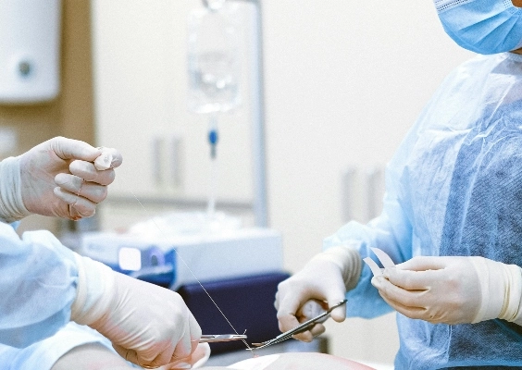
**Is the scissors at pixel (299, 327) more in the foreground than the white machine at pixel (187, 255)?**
yep

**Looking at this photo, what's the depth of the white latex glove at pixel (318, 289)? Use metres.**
1.588

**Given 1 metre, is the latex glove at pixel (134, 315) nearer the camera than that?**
nope

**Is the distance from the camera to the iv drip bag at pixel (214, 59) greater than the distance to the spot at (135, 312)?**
yep

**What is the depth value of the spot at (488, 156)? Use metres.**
1.488

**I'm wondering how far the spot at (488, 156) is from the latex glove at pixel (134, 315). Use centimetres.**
50.5

